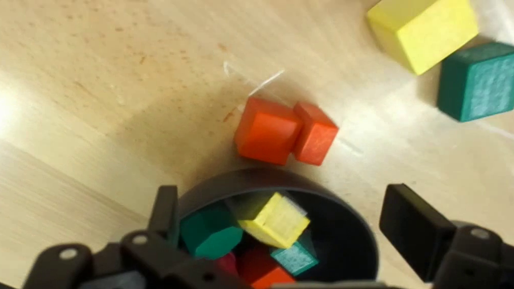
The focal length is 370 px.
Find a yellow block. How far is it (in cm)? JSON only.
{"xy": [424, 33], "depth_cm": 21.0}
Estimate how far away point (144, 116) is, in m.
0.254
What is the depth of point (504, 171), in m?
0.311
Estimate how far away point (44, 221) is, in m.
0.291
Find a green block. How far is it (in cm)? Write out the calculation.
Position in the image: (480, 81)
Endpoints: (476, 119), (486, 42)
Size in pixels = √((486 - 476)² + (119 - 42)²) = 78 px
Physical size ≈ 5.1 cm
Depth = focal length × physical size / size in pixels = 370 × 5.1 / 78 = 24.2 cm
